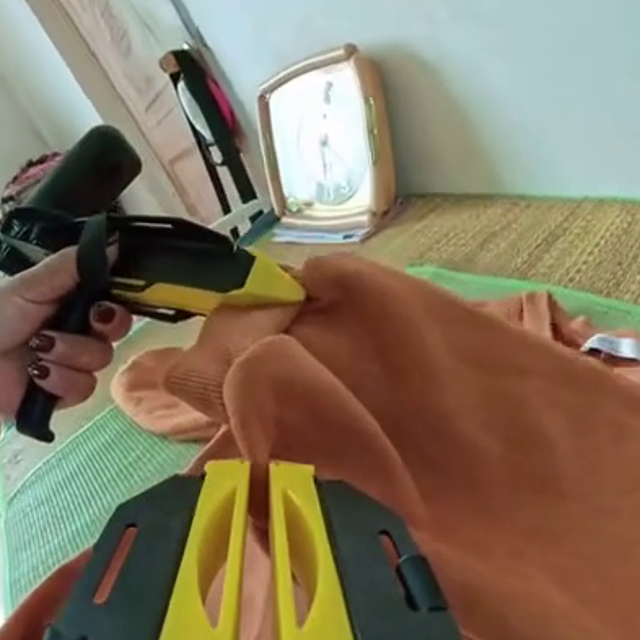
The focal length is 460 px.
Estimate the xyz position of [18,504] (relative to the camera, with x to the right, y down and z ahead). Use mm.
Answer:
(-470, 258, 566)

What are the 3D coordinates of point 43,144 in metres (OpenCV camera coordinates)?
(-1.620, -1.210, 2.504)

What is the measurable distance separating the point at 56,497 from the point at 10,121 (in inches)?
110.67

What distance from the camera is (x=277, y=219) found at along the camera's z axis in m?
1.188

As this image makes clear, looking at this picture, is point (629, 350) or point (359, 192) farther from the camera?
point (359, 192)

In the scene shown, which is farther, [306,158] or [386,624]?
[306,158]

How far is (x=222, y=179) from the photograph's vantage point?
1336mm

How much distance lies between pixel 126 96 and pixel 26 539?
1815mm

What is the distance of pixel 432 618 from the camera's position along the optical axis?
6.7cm

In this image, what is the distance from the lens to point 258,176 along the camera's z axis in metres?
1.254

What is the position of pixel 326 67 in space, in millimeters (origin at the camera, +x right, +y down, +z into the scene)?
(25, -500, 867)

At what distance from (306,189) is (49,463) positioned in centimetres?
79.5

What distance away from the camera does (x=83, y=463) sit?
59.5 cm

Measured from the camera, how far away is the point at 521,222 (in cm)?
71.2

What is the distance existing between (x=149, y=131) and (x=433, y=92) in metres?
1.382

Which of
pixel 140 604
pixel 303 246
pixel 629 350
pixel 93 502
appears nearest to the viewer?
pixel 140 604

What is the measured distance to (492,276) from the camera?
607mm

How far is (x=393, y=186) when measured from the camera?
35.90 inches

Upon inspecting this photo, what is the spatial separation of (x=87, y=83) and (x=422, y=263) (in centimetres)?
178.7

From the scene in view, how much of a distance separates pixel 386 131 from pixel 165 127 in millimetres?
1145

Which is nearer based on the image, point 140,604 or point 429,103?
point 140,604

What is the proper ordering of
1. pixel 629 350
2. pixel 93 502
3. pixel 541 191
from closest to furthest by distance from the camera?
1. pixel 629 350
2. pixel 93 502
3. pixel 541 191

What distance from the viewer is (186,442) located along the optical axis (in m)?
0.537
